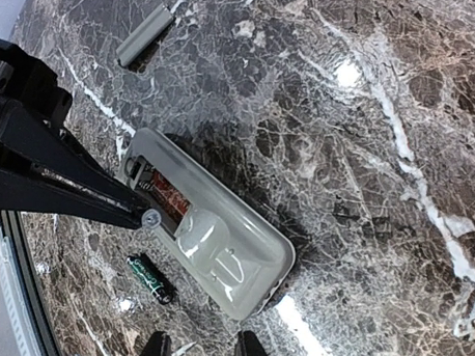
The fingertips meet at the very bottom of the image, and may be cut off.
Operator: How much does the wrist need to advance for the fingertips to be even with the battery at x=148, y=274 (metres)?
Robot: Roughly 0.107m ahead of the tips.
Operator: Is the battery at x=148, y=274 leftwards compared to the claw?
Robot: yes
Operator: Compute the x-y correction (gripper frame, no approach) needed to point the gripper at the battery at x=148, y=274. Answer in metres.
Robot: You'd move 0.036m left and 0.072m down.
